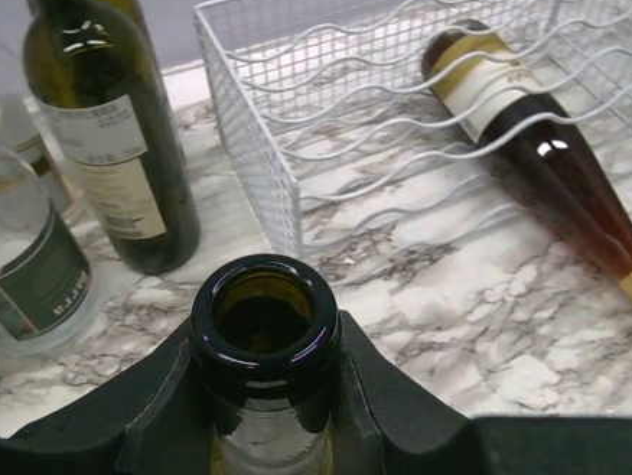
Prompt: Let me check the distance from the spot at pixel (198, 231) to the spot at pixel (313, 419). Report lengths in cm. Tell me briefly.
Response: Looks like 40.4 centimetres.

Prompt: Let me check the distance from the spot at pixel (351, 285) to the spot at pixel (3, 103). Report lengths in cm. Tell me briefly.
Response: Looks like 29.0 centimetres.

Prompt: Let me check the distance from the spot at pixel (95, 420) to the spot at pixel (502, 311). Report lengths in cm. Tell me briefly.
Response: Looks like 40.0 centimetres.

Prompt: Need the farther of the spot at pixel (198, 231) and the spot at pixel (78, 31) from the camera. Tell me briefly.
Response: the spot at pixel (198, 231)

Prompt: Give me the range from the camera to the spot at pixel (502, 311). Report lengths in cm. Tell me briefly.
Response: 43.5 centimetres, roughly.

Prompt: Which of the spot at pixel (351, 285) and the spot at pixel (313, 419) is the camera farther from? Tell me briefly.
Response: Probably the spot at pixel (351, 285).

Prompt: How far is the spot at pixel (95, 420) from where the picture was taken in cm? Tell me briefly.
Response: About 7.5 centimetres from the camera.

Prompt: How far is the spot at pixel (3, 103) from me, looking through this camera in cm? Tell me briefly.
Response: 39.7 centimetres.

